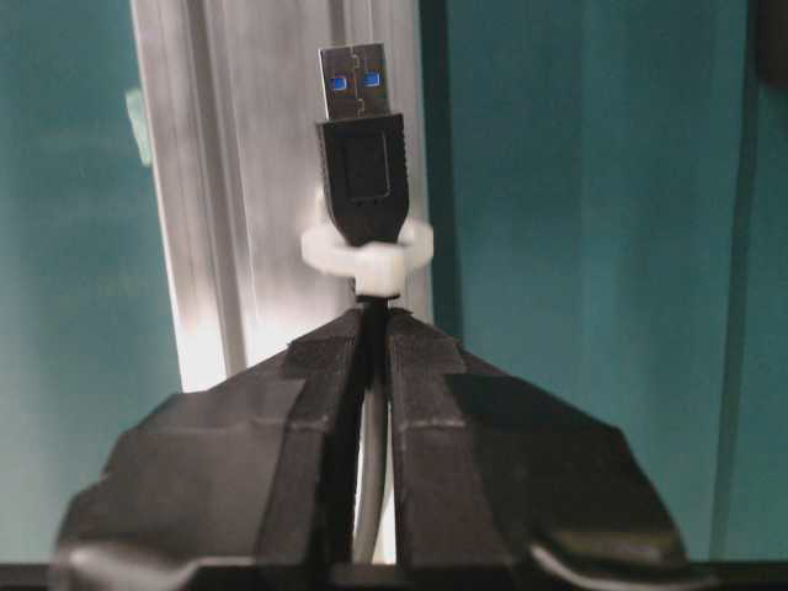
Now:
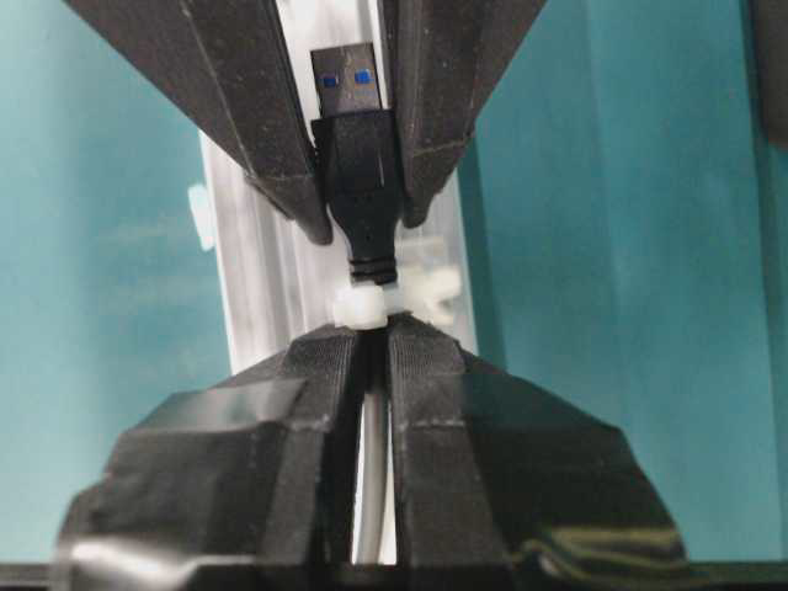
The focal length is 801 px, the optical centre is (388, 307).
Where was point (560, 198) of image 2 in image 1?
[533, 129]
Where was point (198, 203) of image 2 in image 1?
[136, 111]
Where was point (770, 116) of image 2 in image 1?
[766, 53]
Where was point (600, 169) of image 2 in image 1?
[578, 99]
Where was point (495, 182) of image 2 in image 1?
[465, 108]
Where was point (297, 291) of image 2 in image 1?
[244, 228]
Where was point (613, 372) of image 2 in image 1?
[570, 312]
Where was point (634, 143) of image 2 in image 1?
[618, 72]
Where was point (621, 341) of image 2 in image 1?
[581, 282]
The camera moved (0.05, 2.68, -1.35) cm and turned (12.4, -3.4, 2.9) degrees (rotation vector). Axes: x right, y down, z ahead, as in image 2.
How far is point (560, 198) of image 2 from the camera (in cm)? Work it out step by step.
In image 1: (533, 129)
Lens distortion: small
Corrected for the turn = (533, 129) rotated by (-12.4, 3.4, -2.9) degrees = (574, 296)
Shift in y = 296 - 198 = 98 px
Pixels from centre = 296 - 307 = -11 px
Depth = (focal length · move down - pixels from centre · move ahead) / shift = (801 · 2.68 - (-11) · (-1.35)) / 98 = (2146.68 - 14.85) / 98 = 2131.83 / 98 = 21.8 cm
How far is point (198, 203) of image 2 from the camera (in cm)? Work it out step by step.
In image 1: (136, 111)
Lens distortion: small
Corrected for the turn = (136, 111) rotated by (-12.4, 3.4, -2.9) degrees = (189, 301)
Shift in y = 301 - 203 = 98 px
Pixels from centre = 301 - 307 = -6 px
Depth = (focal length · move down - pixels from centre · move ahead) / shift = (801 · 2.68 - (-6) · (-1.35)) / 98 = (2146.68 - 8.1) / 98 = 2138.58 / 98 = 21.8 cm
